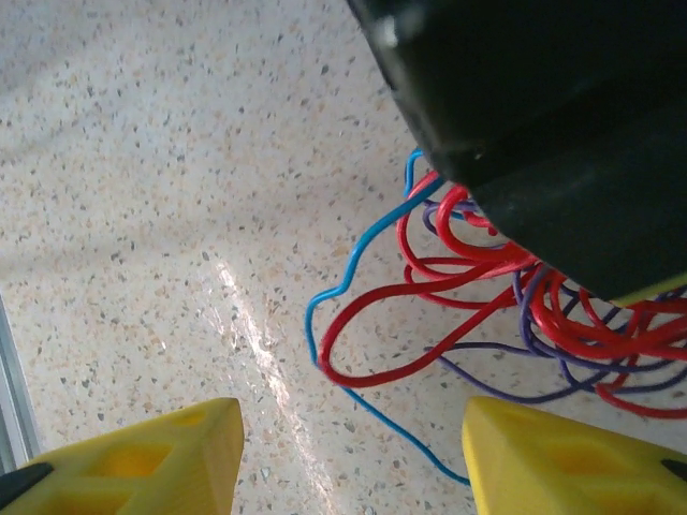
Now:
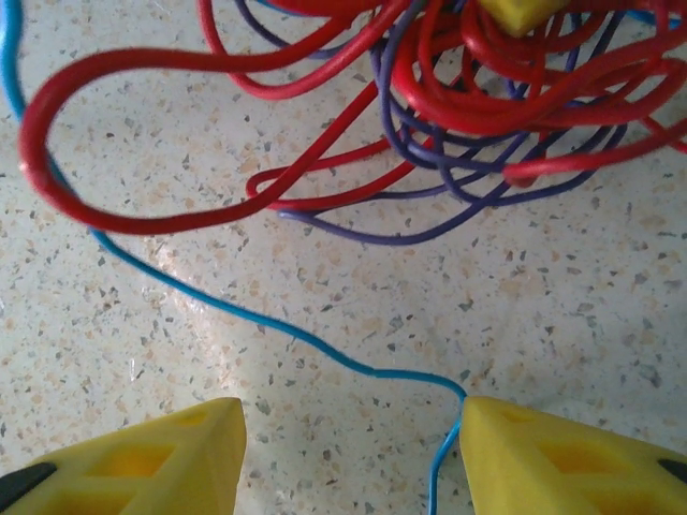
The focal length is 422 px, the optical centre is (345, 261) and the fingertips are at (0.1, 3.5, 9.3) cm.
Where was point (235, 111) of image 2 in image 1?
[330, 212]
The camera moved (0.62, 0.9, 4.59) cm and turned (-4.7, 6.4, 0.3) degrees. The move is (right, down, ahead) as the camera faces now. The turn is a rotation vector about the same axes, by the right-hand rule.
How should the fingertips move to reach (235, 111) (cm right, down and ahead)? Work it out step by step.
Match in image 1: (330, 212)
Lens distortion: small
Without the rotation = (330, 212) rotated by (4.7, -6.4, -0.3) degrees = (282, 176)
Disparity in y = 176 − 111 = 65 px
Pixels from centre = 176 − 261 = -85 px
Depth = (focal length × move down − pixels from centre × move ahead) / disparity = (422 × 0.9 − (-85) × 4.59) / 65 = (379.8 − (-390.15)) / 65 = 769.95 / 65 = 11.8 cm
Right of the camera = (x − centre x) × depth / focal length = (235 − 345) × 11.8 / 422 = -3.1 cm
Down from the camera = (y − centre y) × depth / focal length = (111 − 261) × 11.8 / 422 = -4.2 cm
Offset = (right, down, depth) − fingertips = (-3.1, -4.2, 11.8) − (0.1, 3.5, 9.3) = (-3.2, -7.7, 2.5) cm
Between the fingers? no
